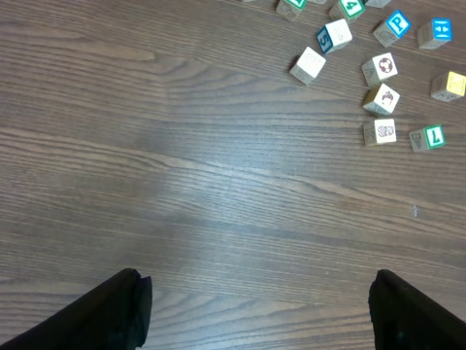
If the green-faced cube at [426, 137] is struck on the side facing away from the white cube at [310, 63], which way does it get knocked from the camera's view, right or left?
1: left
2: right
1
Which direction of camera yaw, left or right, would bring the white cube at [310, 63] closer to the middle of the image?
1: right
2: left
1
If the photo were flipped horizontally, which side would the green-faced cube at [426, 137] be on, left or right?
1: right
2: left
2
